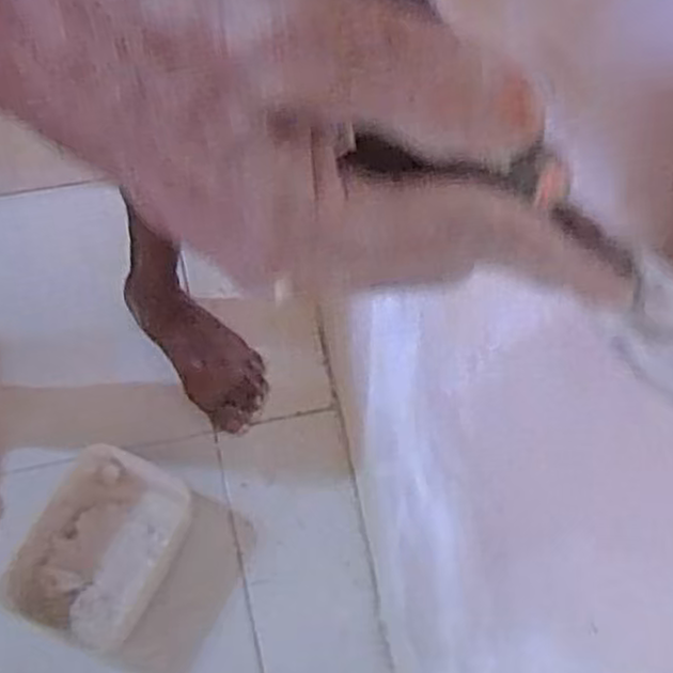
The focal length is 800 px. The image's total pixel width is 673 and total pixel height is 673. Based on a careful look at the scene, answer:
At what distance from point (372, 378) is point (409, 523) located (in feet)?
0.460

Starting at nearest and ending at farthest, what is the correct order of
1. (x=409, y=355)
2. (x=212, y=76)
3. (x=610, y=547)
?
(x=212, y=76), (x=610, y=547), (x=409, y=355)

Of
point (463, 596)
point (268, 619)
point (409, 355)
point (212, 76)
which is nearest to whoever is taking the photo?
point (212, 76)

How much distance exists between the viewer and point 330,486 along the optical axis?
37.93 inches

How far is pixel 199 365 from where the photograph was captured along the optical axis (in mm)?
970

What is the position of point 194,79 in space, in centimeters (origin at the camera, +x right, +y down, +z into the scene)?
(-2.7, -4.8, 15.1)

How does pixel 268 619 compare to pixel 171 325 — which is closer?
pixel 268 619

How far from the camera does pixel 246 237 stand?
160mm

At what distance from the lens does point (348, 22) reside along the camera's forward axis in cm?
14.9

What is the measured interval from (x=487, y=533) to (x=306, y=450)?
1.749ft

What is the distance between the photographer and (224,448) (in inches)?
37.81

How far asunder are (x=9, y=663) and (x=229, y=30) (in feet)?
2.805

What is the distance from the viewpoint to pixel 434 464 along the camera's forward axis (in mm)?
566

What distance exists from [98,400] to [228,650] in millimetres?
351

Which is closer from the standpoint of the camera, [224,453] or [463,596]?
[463,596]

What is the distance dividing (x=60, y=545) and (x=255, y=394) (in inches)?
11.12

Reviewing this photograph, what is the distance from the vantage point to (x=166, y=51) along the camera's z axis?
0.493 ft

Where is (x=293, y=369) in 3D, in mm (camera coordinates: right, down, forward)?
(-55, 41, 1008)

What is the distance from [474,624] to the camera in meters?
0.514

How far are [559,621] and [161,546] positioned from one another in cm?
60.0

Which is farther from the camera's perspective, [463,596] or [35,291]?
[35,291]

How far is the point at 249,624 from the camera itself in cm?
86.9

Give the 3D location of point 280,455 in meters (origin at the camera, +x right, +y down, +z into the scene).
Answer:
(-0.068, 0.145, 0.970)
